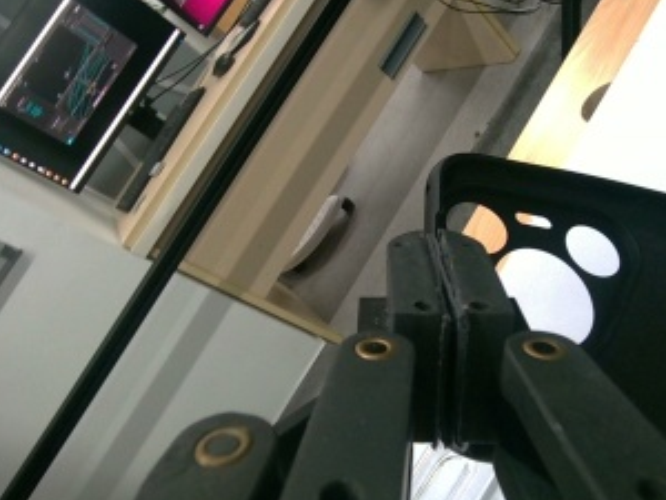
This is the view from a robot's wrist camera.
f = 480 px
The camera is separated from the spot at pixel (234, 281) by 143 cm.
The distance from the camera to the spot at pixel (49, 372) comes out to 125 cm.
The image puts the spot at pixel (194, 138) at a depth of 128 cm.
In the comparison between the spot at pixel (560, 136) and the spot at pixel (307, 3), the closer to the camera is the spot at pixel (560, 136).
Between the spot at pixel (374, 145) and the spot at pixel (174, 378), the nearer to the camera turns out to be the spot at pixel (174, 378).
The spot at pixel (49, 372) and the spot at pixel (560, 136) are 127 cm apart.
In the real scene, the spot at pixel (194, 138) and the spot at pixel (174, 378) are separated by 66 cm, point to point.
